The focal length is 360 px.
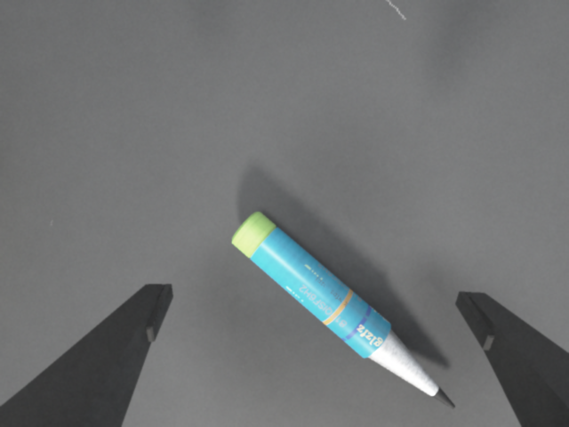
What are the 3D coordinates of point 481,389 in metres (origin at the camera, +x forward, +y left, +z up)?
(0.148, -0.081, -0.073)

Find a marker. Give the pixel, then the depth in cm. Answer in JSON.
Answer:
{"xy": [331, 301], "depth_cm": 13.8}

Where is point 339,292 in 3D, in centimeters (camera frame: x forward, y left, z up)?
(14.0, -2.1, -3.1)

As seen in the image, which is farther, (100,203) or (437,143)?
(100,203)

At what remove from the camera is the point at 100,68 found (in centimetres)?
16.7

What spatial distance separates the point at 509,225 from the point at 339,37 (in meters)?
0.10

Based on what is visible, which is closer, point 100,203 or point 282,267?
point 282,267

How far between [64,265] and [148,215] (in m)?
0.05

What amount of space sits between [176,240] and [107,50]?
9.4cm

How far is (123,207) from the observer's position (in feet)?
0.56

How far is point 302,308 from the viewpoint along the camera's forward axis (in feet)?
0.52

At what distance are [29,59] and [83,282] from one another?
0.363 feet

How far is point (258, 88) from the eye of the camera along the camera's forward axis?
0.509 ft

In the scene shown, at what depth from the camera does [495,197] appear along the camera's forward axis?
0.467 feet

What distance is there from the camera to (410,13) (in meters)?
0.14

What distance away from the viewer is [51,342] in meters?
0.18

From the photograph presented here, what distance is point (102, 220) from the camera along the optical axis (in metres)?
0.17

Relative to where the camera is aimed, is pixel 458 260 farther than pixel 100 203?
No
